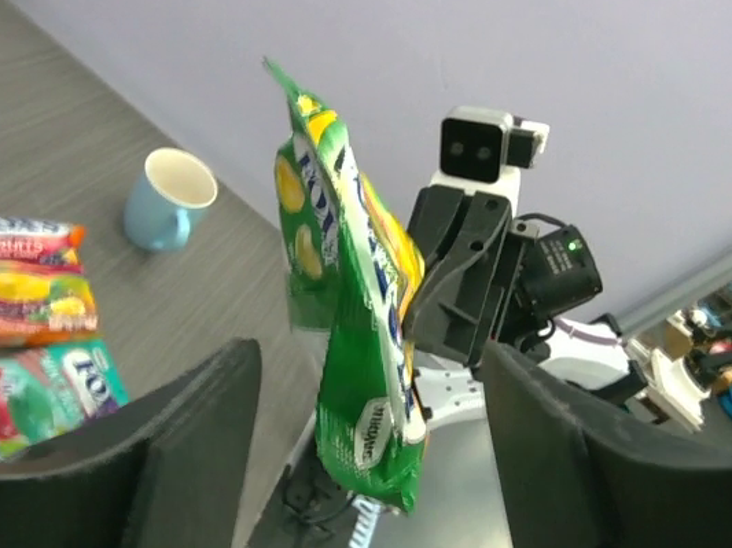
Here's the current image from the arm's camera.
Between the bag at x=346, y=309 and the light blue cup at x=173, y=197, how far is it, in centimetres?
about 54.0 cm
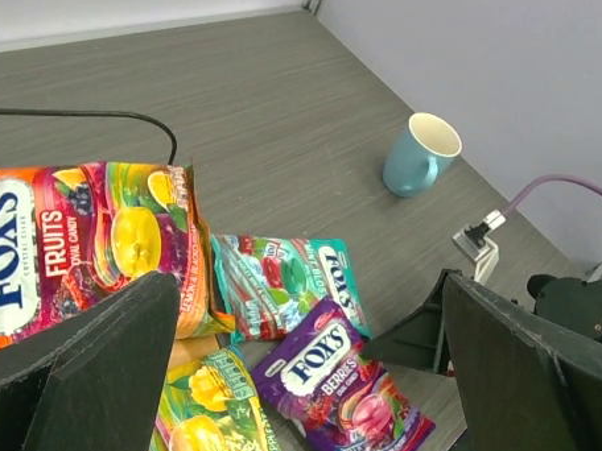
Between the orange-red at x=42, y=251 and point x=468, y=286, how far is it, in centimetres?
about 25.2 cm
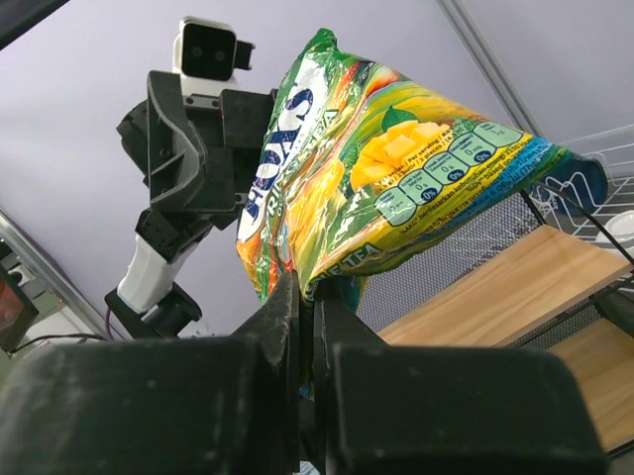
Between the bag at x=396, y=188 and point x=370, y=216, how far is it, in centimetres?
about 1.1 cm
